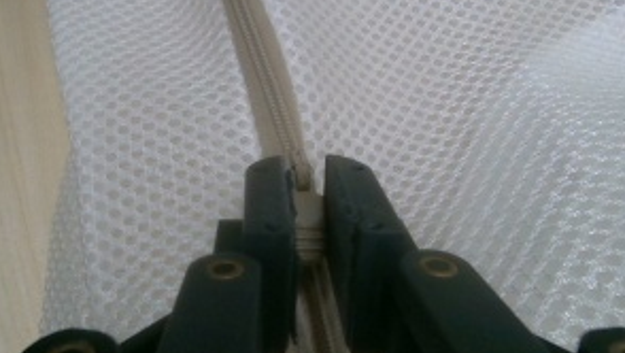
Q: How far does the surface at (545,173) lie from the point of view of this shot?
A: 136 millimeters
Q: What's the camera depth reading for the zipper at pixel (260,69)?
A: 135 millimeters
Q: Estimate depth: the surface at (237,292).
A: 64 millimeters
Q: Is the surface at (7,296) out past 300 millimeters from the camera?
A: No
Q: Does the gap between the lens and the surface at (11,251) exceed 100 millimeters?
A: Yes
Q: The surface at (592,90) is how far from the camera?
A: 144 millimeters
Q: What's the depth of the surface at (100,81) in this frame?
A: 139 millimeters
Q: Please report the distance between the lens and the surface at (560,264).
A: 125 millimeters
